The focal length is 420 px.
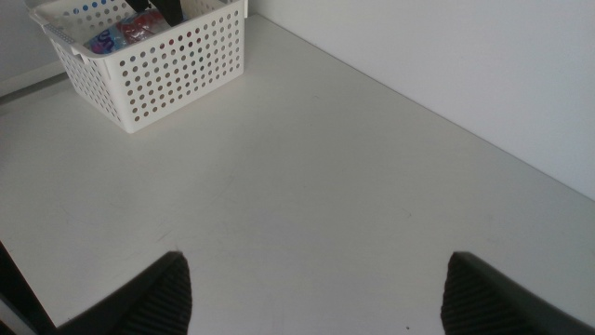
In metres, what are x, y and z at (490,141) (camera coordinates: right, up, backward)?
(0.308, 0.043, -0.653)

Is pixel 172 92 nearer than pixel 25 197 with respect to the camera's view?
No

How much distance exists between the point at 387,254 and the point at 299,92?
340 millimetres

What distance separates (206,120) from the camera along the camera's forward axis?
66.4 centimetres

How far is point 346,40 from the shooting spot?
0.757 m

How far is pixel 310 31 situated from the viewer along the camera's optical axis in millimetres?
814

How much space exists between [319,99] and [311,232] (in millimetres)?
280

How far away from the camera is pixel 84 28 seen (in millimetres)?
650

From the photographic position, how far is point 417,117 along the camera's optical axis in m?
0.693

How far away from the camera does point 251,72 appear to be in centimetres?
76.7

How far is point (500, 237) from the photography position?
53.2 cm

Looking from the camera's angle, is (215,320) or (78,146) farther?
(78,146)

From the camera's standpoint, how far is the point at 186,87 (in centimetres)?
65.6

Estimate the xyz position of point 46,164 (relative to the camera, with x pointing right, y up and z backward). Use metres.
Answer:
(-0.335, 0.007, -0.579)

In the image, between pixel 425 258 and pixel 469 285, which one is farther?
pixel 425 258

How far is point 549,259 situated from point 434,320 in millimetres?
179

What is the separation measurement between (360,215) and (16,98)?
1.892 feet

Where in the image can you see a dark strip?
[11,302]
